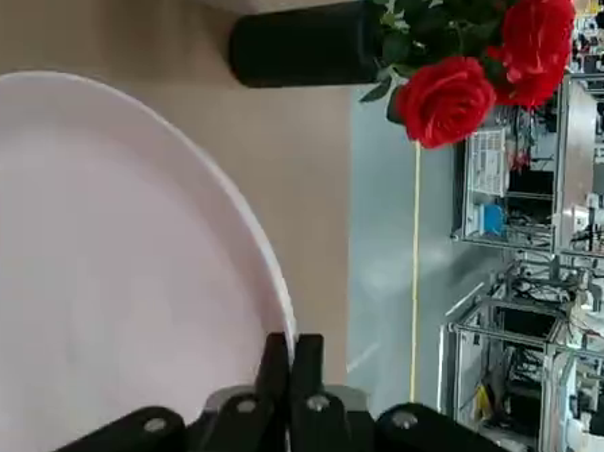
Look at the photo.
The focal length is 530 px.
- Given that the plate at (87, 274) won't move, must the black vase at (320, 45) go left or right to reach it?
- Left
- In the image, should the black vase move up or down to reach the plate at (87, 274)?
- Down
- Would a finger opening of 7 inches be wide enough for the black vase?
- Yep
- Toward the black vase: does the plate at (87, 274) go closer to the camera or farther from the camera?
- Farther
